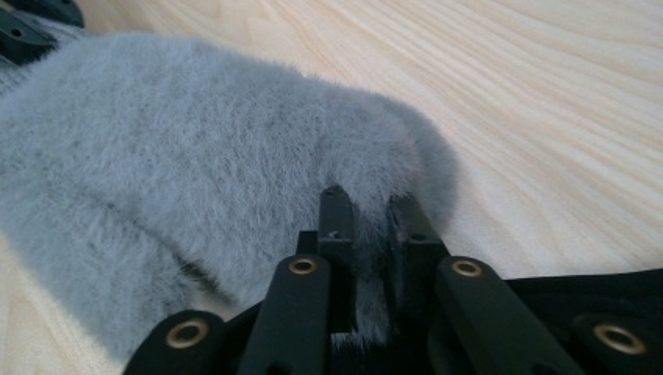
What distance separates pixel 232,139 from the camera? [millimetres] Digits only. 113
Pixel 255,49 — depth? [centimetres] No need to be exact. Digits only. 20
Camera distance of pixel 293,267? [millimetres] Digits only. 70
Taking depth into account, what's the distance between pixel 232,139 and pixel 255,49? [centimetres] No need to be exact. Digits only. 11
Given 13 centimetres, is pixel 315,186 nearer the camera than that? Yes.
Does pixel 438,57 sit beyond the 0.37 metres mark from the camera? No.
